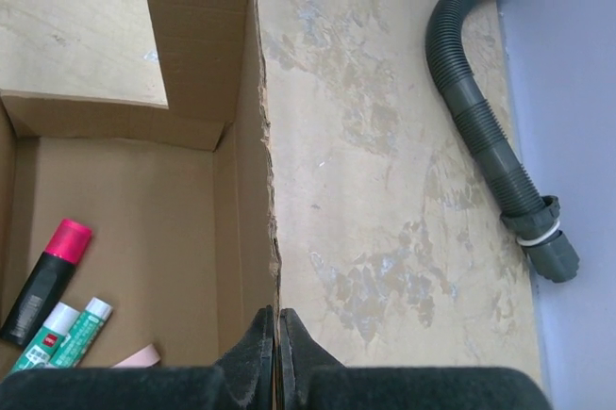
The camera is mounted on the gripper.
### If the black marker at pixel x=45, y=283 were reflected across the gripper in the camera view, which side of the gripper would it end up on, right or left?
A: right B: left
A: right

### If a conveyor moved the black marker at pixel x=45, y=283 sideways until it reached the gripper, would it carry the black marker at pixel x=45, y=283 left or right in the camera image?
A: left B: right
B: right

